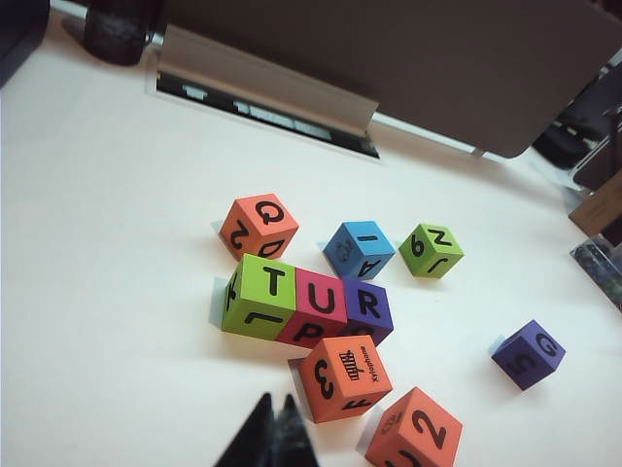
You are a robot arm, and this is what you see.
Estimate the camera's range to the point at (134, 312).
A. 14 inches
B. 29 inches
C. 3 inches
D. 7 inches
A. 14 inches
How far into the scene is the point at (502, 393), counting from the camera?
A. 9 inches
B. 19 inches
B. 19 inches
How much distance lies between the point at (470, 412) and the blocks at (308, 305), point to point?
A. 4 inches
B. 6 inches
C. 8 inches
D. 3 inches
C. 8 inches
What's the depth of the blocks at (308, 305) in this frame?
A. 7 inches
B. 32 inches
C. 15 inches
C. 15 inches
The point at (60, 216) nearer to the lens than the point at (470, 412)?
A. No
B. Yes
B. Yes
